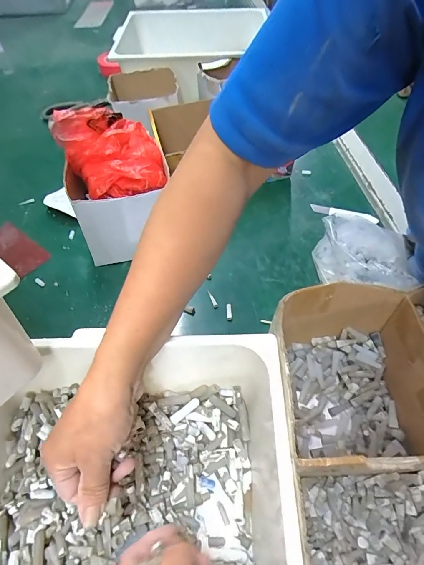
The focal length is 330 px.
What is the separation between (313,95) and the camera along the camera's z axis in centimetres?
21.1

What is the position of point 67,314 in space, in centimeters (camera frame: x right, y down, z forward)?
(-19.9, 4.5, 45.4)

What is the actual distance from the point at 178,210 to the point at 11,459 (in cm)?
29.2

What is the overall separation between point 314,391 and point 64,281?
1.212ft

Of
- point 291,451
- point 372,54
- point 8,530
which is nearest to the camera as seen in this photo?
point 372,54

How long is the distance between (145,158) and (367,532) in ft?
1.530

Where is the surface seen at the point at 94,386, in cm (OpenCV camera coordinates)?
(-8.5, 7.5, 23.6)

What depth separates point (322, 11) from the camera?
187 millimetres

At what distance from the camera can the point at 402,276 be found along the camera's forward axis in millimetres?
452

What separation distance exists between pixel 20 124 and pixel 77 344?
2.345 feet

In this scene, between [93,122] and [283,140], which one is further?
[93,122]

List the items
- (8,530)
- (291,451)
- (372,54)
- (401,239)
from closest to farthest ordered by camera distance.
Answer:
(372,54), (291,451), (8,530), (401,239)

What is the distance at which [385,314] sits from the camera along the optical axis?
12.91 inches

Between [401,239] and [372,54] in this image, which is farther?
[401,239]

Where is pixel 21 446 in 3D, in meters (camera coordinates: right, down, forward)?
(-0.185, 0.160, 0.321)

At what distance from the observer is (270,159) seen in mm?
255

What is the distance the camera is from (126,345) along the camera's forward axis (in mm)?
244

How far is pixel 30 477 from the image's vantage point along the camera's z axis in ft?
0.995

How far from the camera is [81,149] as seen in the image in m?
0.441

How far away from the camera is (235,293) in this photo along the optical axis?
17.95 inches

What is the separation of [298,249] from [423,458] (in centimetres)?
33.0

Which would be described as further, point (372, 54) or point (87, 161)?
point (87, 161)

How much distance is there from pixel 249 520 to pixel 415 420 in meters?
0.174
